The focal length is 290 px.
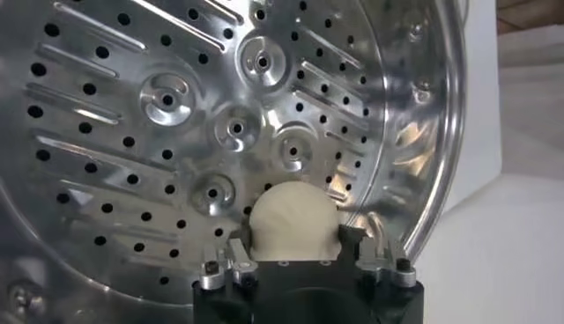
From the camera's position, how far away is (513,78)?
3.591 ft

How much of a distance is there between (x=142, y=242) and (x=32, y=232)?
0.060 metres

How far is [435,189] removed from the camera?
0.728ft

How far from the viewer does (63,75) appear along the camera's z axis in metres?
0.163

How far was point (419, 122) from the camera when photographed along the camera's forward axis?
0.234 m

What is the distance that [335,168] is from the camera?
0.257 metres

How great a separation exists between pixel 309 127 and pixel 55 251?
191 millimetres

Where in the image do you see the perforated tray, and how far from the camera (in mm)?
(176,132), 195 mm

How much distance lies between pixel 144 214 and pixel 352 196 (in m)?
0.176

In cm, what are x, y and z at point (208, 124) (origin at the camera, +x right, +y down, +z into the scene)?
(-5.3, -3.0, 20.3)

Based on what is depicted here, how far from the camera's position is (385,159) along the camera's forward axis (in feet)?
0.859

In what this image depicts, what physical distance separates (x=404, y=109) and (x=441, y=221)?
0.416 meters

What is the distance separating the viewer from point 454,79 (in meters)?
0.200

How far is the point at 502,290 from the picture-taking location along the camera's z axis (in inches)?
16.51

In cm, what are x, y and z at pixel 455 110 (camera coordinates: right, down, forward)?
(12.3, -4.1, 20.8)

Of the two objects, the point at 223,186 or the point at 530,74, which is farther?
the point at 530,74

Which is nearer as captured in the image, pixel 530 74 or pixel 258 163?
pixel 258 163

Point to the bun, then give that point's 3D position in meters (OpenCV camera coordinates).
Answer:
[293, 220], at (0.007, 0.041, 0.222)

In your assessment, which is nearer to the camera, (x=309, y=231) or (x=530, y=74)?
(x=309, y=231)
